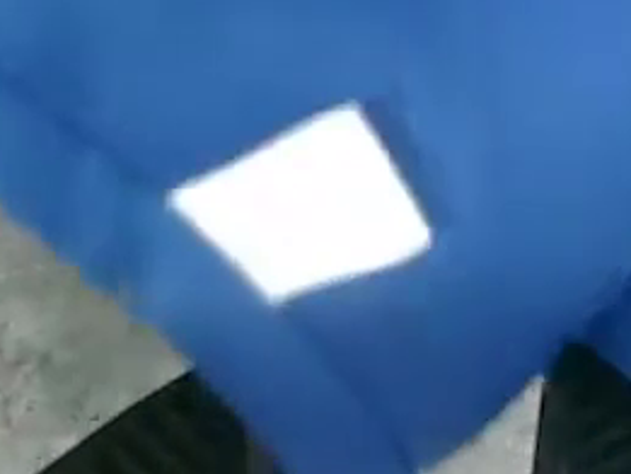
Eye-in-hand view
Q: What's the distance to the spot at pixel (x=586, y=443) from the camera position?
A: ~11.1 centimetres
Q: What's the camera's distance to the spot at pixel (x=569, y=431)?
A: ~11.4 centimetres
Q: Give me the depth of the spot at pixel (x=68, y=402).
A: ~15.7 centimetres
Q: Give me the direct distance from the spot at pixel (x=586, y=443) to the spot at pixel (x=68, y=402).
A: ~7.8 centimetres
